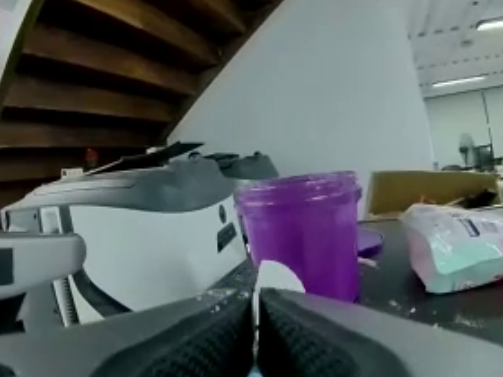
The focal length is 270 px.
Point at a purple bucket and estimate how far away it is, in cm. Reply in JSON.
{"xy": [302, 218], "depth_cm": 29.2}
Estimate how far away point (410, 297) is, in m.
0.29
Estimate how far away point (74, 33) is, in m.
1.04
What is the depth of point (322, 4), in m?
1.56
